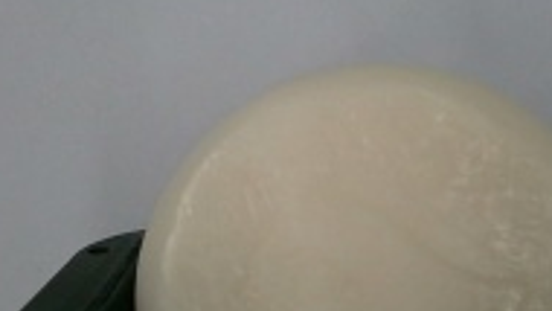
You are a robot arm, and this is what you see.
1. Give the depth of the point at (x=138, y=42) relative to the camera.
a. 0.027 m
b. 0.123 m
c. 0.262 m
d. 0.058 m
b
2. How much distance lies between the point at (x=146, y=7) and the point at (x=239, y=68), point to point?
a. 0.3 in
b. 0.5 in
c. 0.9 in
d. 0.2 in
c
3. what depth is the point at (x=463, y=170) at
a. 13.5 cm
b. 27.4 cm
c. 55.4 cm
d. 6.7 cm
d
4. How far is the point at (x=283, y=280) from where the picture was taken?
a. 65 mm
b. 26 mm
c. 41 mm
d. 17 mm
a
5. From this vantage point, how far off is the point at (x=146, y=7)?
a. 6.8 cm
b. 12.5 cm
b
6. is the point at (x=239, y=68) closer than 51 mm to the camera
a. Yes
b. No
b
